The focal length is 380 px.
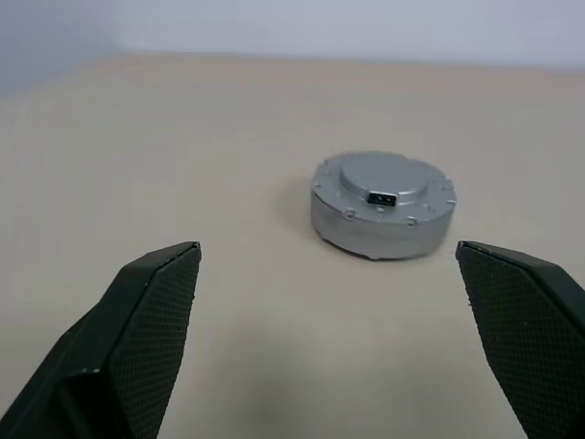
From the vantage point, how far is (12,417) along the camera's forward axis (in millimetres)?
53

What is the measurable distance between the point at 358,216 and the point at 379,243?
0.070 feet

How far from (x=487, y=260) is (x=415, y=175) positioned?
6.20 inches

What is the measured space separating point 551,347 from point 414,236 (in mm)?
154

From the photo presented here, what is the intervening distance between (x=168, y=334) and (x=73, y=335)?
0.066 feet

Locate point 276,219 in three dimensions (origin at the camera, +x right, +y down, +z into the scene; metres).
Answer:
(-0.011, 0.000, 0.271)

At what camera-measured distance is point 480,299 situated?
0.09m

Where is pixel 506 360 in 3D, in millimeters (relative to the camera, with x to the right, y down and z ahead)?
(45, 30, 78)

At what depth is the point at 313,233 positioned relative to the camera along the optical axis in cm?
25.7

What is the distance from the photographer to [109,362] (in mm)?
56

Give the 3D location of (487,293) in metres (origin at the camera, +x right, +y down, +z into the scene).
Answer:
(0.045, 0.017, 0.086)

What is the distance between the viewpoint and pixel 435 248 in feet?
0.80

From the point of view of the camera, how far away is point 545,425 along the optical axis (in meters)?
0.07

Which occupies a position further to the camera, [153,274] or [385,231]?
[385,231]

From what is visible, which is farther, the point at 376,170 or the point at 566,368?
the point at 376,170

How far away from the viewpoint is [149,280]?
0.07 metres

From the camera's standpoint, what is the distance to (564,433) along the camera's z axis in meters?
0.06

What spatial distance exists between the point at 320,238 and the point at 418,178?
0.07 meters

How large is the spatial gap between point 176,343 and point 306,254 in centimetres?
16.0

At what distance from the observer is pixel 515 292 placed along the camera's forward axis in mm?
74

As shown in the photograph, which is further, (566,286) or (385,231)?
(385,231)
